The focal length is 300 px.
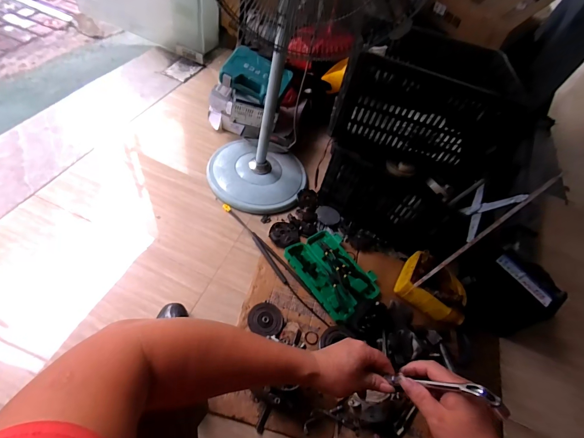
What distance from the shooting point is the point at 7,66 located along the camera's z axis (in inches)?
66.27

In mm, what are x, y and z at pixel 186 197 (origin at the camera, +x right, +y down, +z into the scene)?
(-399, -77, 1140)

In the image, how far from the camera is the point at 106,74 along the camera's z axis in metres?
1.507

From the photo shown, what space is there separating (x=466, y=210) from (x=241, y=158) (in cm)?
84.1

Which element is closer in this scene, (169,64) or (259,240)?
(259,240)

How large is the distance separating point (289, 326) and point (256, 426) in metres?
0.270

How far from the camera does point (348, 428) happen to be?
778mm

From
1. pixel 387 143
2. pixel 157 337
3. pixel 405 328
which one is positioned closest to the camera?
pixel 157 337

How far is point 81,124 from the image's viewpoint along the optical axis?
1.263 metres

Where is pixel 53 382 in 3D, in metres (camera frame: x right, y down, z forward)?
(-0.182, 0.125, 0.221)

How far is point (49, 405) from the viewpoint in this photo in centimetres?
20.3

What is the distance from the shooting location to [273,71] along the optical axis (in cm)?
90.5

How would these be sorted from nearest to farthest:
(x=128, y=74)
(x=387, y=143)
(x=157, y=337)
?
1. (x=157, y=337)
2. (x=387, y=143)
3. (x=128, y=74)

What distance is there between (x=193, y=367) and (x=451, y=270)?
1003mm

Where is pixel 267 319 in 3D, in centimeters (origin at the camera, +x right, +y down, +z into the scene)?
(-7.3, 30.5, 89.8)

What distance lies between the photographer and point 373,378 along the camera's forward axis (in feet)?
1.362

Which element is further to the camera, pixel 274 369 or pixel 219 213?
pixel 219 213

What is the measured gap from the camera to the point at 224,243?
1.054 m

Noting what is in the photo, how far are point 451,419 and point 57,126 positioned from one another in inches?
60.77

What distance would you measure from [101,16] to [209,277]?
84.01 inches

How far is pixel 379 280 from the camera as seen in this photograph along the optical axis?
104.6 cm

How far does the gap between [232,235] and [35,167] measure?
2.553 feet

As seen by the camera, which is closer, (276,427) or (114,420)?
(114,420)
